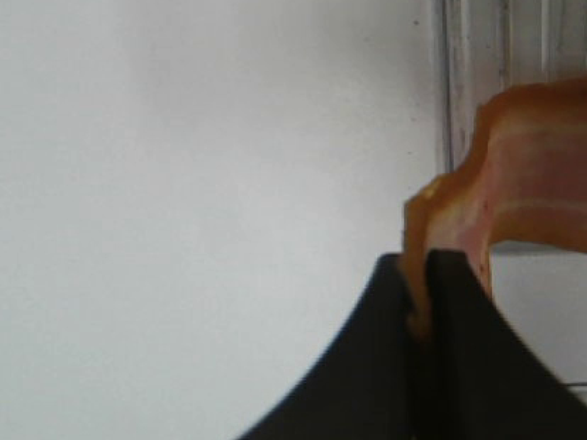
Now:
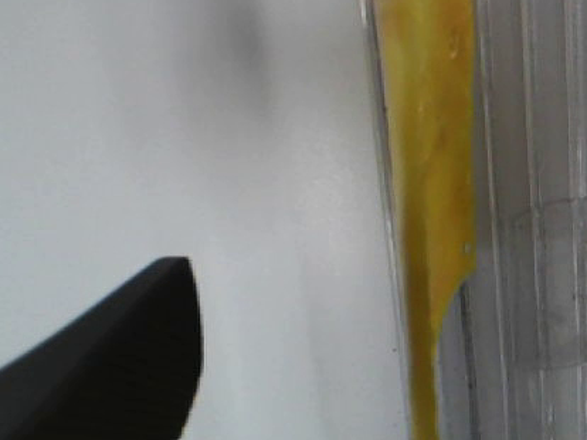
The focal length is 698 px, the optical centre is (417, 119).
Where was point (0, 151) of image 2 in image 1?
out of view
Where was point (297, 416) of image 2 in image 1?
[299, 99]
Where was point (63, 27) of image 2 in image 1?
out of view
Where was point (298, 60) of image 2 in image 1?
out of view
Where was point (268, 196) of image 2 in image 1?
out of view
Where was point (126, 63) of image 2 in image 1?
out of view
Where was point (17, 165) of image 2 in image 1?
out of view
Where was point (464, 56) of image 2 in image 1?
out of view
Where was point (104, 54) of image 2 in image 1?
out of view
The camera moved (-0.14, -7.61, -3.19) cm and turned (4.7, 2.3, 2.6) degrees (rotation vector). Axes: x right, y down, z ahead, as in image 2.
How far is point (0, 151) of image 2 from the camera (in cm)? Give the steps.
Same point in image 1: out of view, so can't triangulate
Depth by eye ≈ 18.0 cm
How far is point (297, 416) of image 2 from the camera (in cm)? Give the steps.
Same point in image 1: (299, 99)
Lens distortion: small
Corrected for the turn = (299, 99) rotated by (-4.7, -2.3, -2.6) degrees = (270, 162)
Shift in y = 162 − 416 = -254 px
Pixels from centre = 162 − 119 = 43 px
Depth = (focal length × move down − pixels from centre × move ahead) / shift = (698 × (-7.61) − 43 × (-3.19)) / (-254) = (-5311.78 − (-137.17)) / (-254) = -5174.61 / (-254) = 20.4 cm
